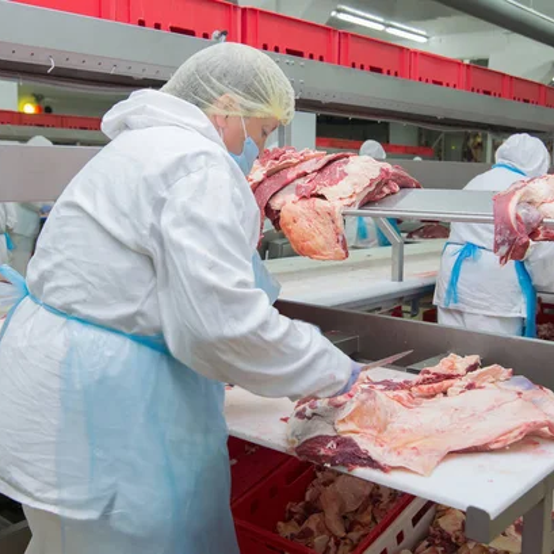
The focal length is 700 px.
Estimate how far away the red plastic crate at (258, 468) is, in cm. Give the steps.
Opposite edges: (231, 435), (231, 503)
Physical size ~ 23.4 cm
Size in pixels = 503 - 435 = 68 px
Distance = focal length * physical size / size in pixels = 700 * 23.4 / 68 = 240.9 cm
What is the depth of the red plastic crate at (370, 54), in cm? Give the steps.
Opposite edges: (339, 47), (409, 62)
Physical size ~ 37.8 cm
Size in pixels = sqrt((409 - 339)**2 + (62 - 47)**2) = 72 px
Distance = focal length * physical size / size in pixels = 700 * 37.8 / 72 = 367.5 cm
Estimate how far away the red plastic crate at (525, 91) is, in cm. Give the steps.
Opposite edges: (507, 86), (543, 94)
Physical size ~ 27.3 cm
Size in pixels = sqrt((543 - 507)**2 + (94 - 86)**2) = 37 px
Distance = focal length * physical size / size in pixels = 700 * 27.3 / 37 = 516.5 cm
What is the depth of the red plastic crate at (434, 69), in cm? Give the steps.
Opposite edges: (410, 64), (465, 75)
Physical size ~ 33.8 cm
Size in pixels = sqrt((465 - 410)**2 + (75 - 64)**2) = 56 px
Distance = focal length * physical size / size in pixels = 700 * 33.8 / 56 = 422.5 cm
